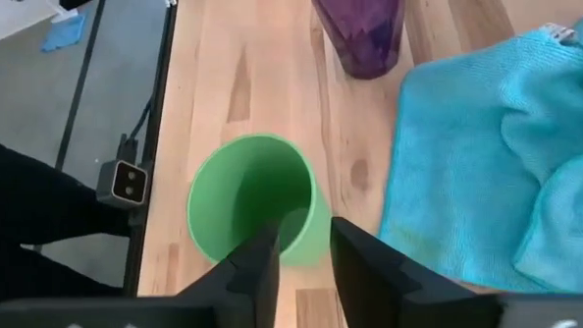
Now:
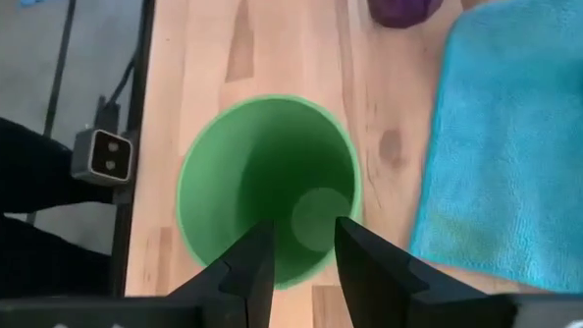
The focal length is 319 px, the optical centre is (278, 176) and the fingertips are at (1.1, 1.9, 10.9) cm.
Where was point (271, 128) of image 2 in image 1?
[260, 158]
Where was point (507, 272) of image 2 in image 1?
[448, 271]
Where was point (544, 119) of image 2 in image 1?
[475, 150]
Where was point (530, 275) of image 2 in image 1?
[465, 273]
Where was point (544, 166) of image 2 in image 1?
[475, 187]
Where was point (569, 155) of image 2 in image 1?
[494, 178]
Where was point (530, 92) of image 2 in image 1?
[464, 129]
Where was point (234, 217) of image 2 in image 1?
[230, 231]
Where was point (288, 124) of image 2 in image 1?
[273, 155]
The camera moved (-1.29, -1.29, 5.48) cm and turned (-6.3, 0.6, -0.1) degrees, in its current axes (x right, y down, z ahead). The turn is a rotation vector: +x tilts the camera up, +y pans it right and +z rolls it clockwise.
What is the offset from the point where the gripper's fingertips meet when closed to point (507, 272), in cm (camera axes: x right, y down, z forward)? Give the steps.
Match in image 1: (448, 271)
Lens distortion: small
With the camera's turn undone = (448, 271) rotated by (6.3, -0.6, 0.1) degrees = (439, 234)
Parallax in x = 439 - 507 = -68 px
Pixels from centre = 439 - 278 = 161 px
Depth = (focal length * move right - pixels from centre * move ahead) / parallax = (319 * (-1.29) - 161 * 5.48) / (-68) = (-411.51 - 882.28) / (-68) = -1293.79 / (-68) = 19.0 cm
Right of the camera: about 13.9 cm
Down from the camera: about 5.8 cm
Offset = (right, down, depth) - fingertips = (13.9, 5.8, 19.0) - (1.1, 1.9, 10.9) = (12.8, 3.9, 8.1) cm
Would closing now pinch that exact spot? no
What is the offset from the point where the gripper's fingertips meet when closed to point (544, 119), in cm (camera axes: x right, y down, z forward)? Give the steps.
Match in image 1: (475, 150)
Lens distortion: small
With the camera's turn undone = (475, 150) rotated by (6.3, -0.6, 0.1) degrees = (473, 115)
Parallax in x = 473 - 544 = -71 px
Pixels from centre = 473 - 278 = 195 px
Depth = (focal length * move right - pixels from centre * move ahead) / parallax = (319 * (-1.29) - 195 * 5.48) / (-71) = (-411.51 - 1068.6) / (-71) = -1480.11 / (-71) = 20.8 cm
Right of the camera: about 17.6 cm
Down from the camera: about -3.8 cm
Offset = (right, down, depth) - fingertips = (17.6, -3.8, 20.8) - (1.1, 1.9, 10.9) = (16.5, -5.7, 9.9) cm
Would closing now pinch that exact spot? no
